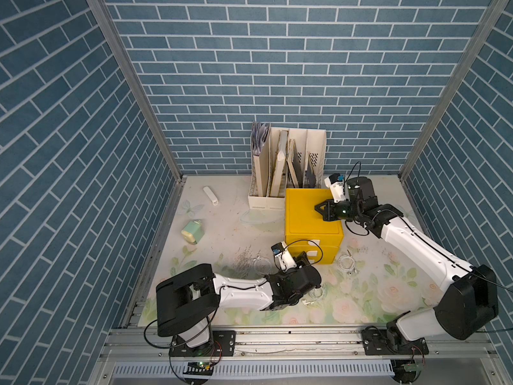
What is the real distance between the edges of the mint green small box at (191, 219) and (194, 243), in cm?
9.7
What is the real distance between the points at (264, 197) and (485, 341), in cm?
92.1
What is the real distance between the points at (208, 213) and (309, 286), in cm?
63.7
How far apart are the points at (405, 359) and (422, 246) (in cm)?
47.4
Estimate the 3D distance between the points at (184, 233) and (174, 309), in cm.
52.9
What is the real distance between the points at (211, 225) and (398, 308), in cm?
79.8
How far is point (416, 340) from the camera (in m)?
0.616
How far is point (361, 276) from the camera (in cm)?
90.2
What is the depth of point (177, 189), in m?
1.234
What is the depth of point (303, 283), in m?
0.618
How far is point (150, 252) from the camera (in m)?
1.010
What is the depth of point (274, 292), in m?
0.599
